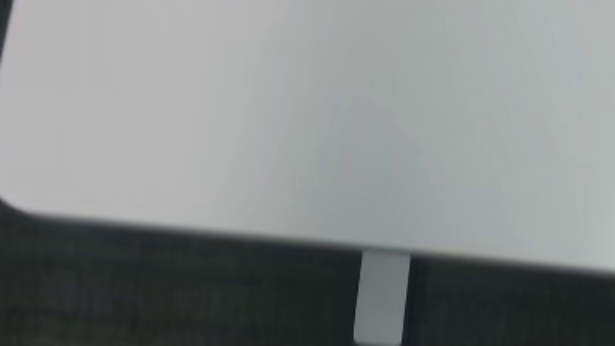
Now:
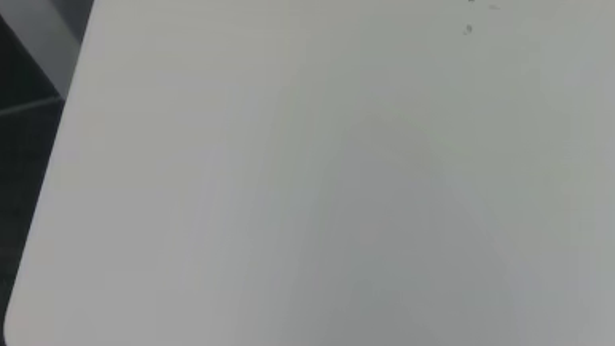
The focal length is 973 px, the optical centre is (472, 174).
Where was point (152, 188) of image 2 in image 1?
[127, 16]
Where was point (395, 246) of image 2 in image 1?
[389, 89]
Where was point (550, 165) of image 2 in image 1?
[557, 4]
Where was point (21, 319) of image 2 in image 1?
out of view
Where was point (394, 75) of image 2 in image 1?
out of view
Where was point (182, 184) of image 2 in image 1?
[160, 12]
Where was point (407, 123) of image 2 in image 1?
out of view
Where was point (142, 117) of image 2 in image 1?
out of view
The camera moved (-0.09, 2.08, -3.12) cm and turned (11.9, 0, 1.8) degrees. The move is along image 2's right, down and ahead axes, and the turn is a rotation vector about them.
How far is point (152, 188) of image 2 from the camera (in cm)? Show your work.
Same point in image 1: (127, 16)
Lens distortion: small
Without the rotation = (127, 16) rotated by (-11.9, 0, -1.8) degrees = (129, 230)
Shift in y = 230 - 188 = 42 px
Pixels from centre = 230 - 174 = 56 px
Depth = (focal length * move down - pixels from centre * move ahead) / shift = (973 * 2.08 - 56 * (-3.12)) / 42 = (2023.84 - (-174.72)) / 42 = 2198.56 / 42 = 52.3 cm
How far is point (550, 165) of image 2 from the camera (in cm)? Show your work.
Same point in image 1: (557, 4)
Lens distortion: small
Without the rotation = (557, 4) rotated by (-11.9, 0, -1.8) degrees = (554, 205)
Shift in y = 205 - 165 = 40 px
Pixels from centre = 205 - 174 = 31 px
Depth = (focal length * move down - pixels from centre * move ahead) / shift = (973 * 2.08 - 31 * (-3.12)) / 40 = (2023.84 - (-96.72)) / 40 = 2120.56 / 40 = 53.0 cm
